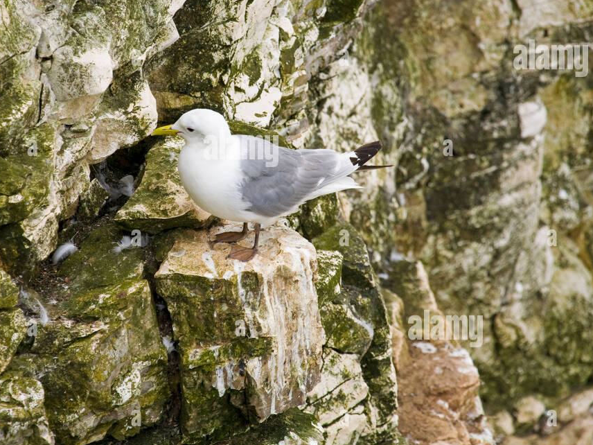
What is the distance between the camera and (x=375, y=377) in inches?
434

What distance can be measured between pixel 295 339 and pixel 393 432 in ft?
11.8

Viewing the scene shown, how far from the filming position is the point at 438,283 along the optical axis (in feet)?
57.0

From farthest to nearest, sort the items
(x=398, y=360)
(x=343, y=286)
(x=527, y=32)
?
(x=527, y=32), (x=398, y=360), (x=343, y=286)

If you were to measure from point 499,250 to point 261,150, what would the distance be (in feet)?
35.9

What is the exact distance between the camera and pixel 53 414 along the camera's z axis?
23.2 feet

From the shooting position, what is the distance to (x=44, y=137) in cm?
714

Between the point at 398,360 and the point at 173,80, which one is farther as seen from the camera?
the point at 398,360

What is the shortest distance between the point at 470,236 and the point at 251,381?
10271 mm

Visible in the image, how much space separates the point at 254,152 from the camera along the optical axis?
7674 millimetres

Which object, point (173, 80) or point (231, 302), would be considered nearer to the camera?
point (231, 302)

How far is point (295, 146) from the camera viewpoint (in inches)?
413

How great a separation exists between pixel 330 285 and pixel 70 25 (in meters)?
3.89

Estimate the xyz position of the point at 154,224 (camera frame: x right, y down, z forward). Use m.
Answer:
(-1.31, 0.02, 7.95)

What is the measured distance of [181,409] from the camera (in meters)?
7.90

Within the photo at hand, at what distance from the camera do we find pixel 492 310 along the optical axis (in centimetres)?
1812

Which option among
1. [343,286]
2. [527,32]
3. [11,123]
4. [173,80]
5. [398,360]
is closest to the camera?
[11,123]

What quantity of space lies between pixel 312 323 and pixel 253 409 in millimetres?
1002

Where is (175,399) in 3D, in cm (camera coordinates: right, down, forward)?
(-111, 162, 794)

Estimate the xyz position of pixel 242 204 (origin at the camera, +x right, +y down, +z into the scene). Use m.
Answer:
(-0.47, -0.16, 7.45)

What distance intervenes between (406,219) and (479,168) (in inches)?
70.3

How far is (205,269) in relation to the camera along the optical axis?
7.62 m

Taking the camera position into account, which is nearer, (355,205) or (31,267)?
(31,267)
